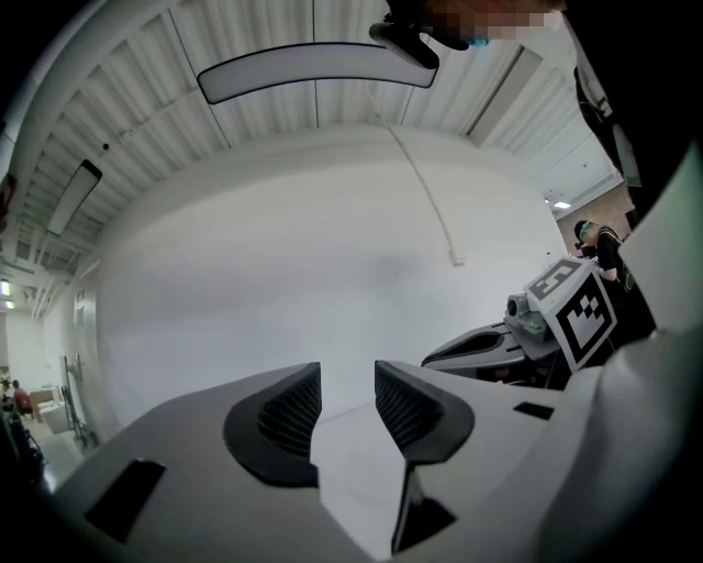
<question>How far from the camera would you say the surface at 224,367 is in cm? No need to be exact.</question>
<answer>63cm</answer>
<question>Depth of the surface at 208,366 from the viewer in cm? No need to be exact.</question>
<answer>63cm</answer>
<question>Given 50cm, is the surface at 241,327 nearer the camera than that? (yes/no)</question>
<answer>no</answer>
